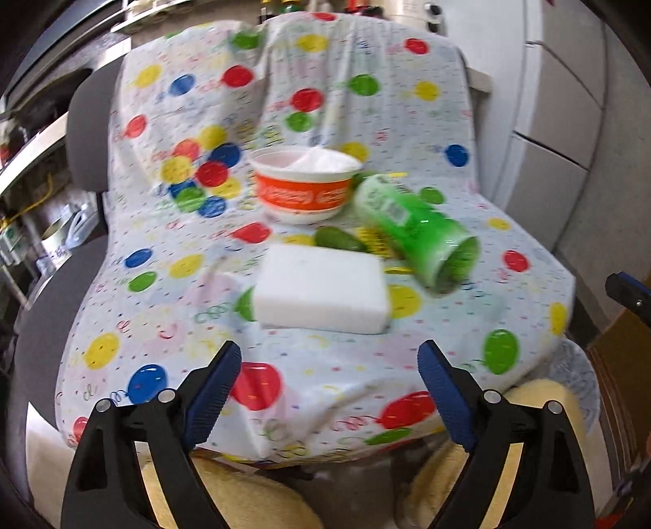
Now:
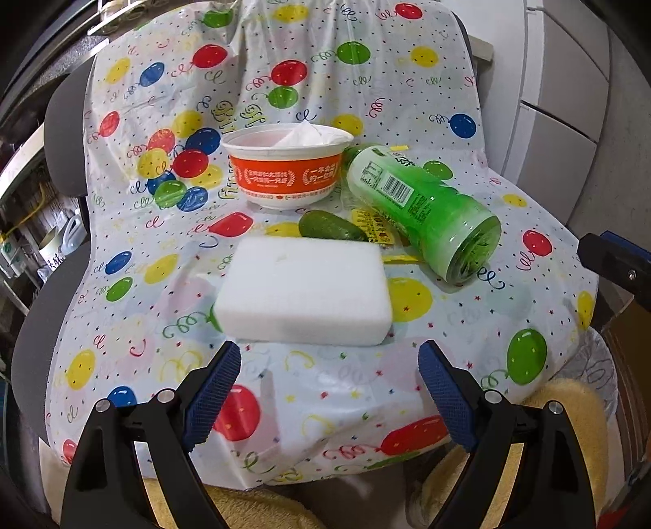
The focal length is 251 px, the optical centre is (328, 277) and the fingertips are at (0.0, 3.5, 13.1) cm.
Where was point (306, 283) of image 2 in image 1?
[324, 281]
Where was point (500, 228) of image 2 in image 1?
[480, 247]
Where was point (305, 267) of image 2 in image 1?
[323, 270]
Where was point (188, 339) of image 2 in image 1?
[219, 324]
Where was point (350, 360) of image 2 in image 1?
[355, 344]
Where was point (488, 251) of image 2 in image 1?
[469, 265]
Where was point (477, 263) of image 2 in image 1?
[459, 275]
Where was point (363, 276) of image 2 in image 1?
[367, 280]
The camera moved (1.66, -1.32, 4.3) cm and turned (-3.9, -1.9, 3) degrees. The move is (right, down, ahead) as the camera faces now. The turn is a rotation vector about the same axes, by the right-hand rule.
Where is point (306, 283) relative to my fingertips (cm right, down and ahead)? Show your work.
Match in image 1: (324, 281)
Lens distortion: small
Without the rotation = (324, 281) rotated by (3.9, 1.9, -3) degrees = (332, 264)
Disparity in x = 332 - 306 = 26 px
Pixels from centre = 332 - 328 = 4 px
Depth = (focal length * move right - pixels from centre * move ahead) / disparity = (251 * 1.66 - 4 * 4.3) / 26 = (416.66 - 17.2) / 26 = 399.46 / 26 = 15.4 cm
Right of the camera = (x - centre x) * depth / focal length = (306 - 328) * 15.4 / 251 = -1.3 cm
Down from the camera = (y - centre y) * depth / focal length = (283 - 277) * 15.4 / 251 = 0.4 cm
Offset = (right, down, depth) - fingertips = (-1.3, 0.4, 15.4) - (0.0, 3.5, 13.1) = (-1.3, -3.1, 2.3) cm
Between the fingers? no
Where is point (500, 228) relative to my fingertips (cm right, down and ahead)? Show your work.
Match in image 1: (480, 247)
Lens distortion: too large to triangulate
Estimated depth ~ 16.4 cm
Right of the camera ~ 13.8 cm
Down from the camera ~ -3.9 cm
Offset = (right, down, depth) - fingertips = (13.8, -3.9, 16.4) - (0.0, 3.5, 13.1) = (13.8, -7.4, 3.3) cm
Between the fingers? no
